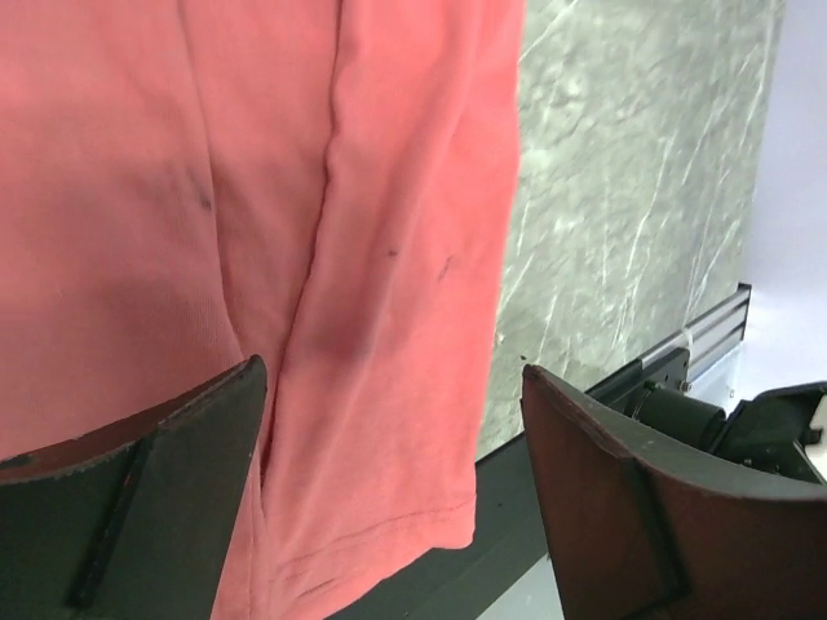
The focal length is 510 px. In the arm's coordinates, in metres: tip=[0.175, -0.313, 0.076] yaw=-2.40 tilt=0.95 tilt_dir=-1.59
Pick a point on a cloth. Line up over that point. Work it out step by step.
Cloth: at (277, 180)
Spot straight below the gripper: (279, 326)
Gap right in the image ≈ 0.002 m
Gap up in the image ≈ 0.055 m
Image right, in the arm's axes = (cos(yaw), sin(yaw)) = (cos(-2.40), sin(-2.40)) = (-0.737, -0.675)
Image up, in the arm's axes = (-sin(yaw), cos(yaw)) = (0.675, -0.737)
Move = gap right × image right + gap up × image up = 0.002 × (-0.737, -0.675) + 0.055 × (0.675, -0.737) = (0.036, -0.042) m
New position = tip + move = (0.175, -0.313) + (0.036, -0.042) = (0.211, -0.355) m
Length of the move = √(0.036² + (-0.042)²) = 0.055 m
Lined up to begin with (within 0.02 m)? 0.055 ≥ 0.02, so no
